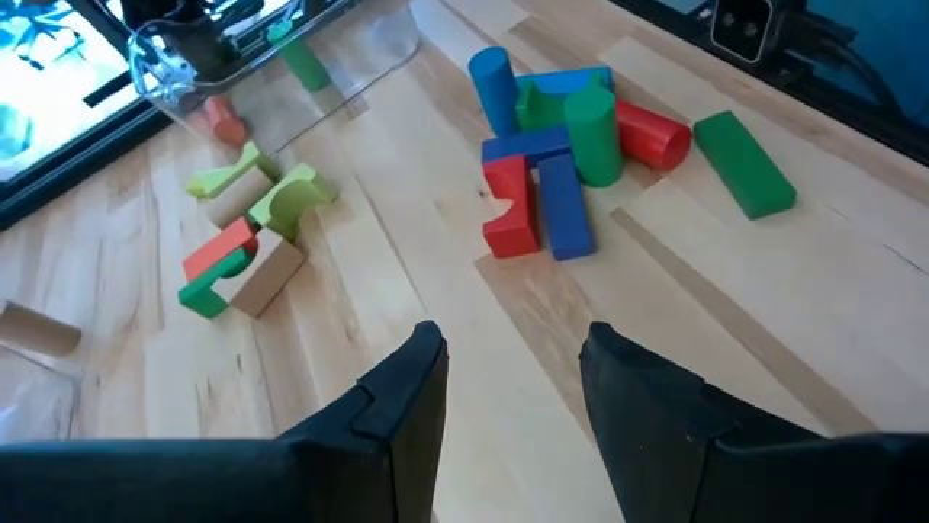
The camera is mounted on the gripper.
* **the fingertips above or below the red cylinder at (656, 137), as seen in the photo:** below
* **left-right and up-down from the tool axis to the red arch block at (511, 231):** 0.015 metres right, then 0.023 metres down
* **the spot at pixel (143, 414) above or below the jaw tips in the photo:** below
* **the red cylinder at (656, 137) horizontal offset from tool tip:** 0.104 metres right
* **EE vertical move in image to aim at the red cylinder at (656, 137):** up
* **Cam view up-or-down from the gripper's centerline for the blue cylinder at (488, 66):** up
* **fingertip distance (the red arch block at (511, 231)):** 0.181 metres
